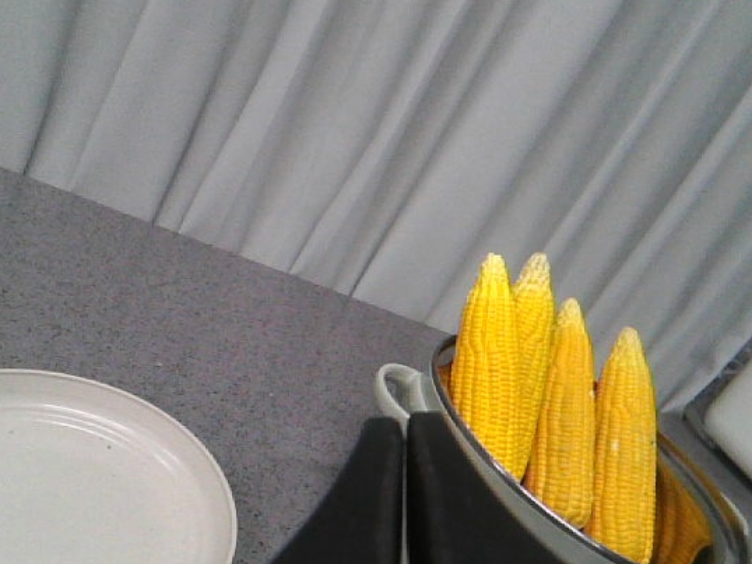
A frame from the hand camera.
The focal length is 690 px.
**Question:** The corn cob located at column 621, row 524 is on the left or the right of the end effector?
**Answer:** right

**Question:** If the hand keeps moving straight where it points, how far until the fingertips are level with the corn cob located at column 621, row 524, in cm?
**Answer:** about 28.7 cm

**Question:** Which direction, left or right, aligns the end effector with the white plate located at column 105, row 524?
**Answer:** left

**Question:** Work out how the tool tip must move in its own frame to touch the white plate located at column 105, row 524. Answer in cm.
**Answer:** left by 15.8 cm, down by 18.6 cm and forward by 20.6 cm

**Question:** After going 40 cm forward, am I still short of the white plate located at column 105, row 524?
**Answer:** no

